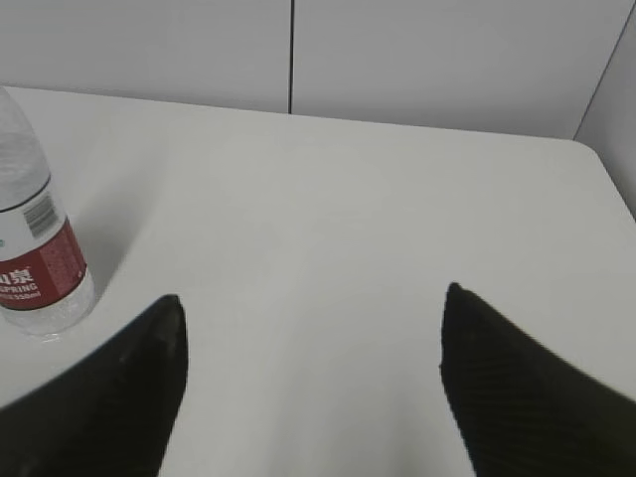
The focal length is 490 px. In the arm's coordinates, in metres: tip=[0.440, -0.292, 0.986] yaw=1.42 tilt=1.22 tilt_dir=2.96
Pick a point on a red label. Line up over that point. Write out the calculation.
Red label: at (36, 278)
Going straight down, the gripper lands: below the image
Offset right in the image: about -0.167 m
Offset up in the image: about 0.140 m
Image right, in the arm's axes = (cos(yaw), sin(yaw)) = (cos(1.42), sin(1.42)) = (0.150, 0.989)
Image up, in the arm's axes = (-sin(yaw), cos(yaw)) = (-0.989, 0.150)
Move = offset right * image right + offset up * image up = -0.167 * (0.150, 0.989) + 0.140 * (-0.989, 0.150) = (-0.164, -0.144) m
Target = tip + move = (0.440, -0.292) + (-0.164, -0.144) = (0.276, -0.436) m
Distance to move = sqrt((-0.164)^2 + (-0.144)^2) = 0.218 m
Lined up before moving (within 0.02 m)? 0.218 >= 0.02, so no
